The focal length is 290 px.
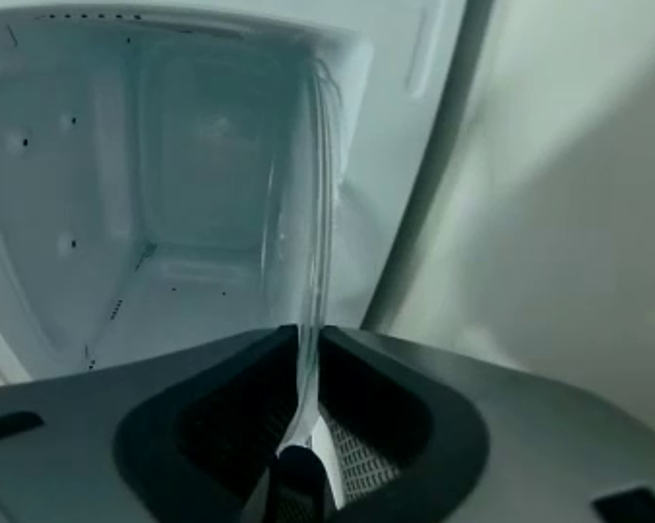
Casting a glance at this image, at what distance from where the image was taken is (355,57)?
0.077 m

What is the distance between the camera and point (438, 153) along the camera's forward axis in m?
0.119

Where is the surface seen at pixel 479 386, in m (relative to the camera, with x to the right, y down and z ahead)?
(0.040, 0.034, 0.073)

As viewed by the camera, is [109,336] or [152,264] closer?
[109,336]

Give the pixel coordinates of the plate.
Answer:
[322,214]

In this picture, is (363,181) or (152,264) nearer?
(363,181)

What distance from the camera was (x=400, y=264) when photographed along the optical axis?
0.507 feet

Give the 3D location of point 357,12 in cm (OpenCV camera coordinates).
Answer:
(1.0, -6.8, 6.3)

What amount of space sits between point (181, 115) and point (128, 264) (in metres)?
0.194

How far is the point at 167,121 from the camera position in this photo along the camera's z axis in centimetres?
27.9

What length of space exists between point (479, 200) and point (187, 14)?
11.7 centimetres

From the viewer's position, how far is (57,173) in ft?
0.579

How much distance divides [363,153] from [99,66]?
27.5cm

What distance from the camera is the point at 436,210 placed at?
0.124m

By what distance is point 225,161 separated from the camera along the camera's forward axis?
1.068 feet

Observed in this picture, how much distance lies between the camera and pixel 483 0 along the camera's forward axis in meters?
0.078

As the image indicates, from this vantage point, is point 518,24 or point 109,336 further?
point 109,336

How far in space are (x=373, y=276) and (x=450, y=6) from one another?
0.349ft
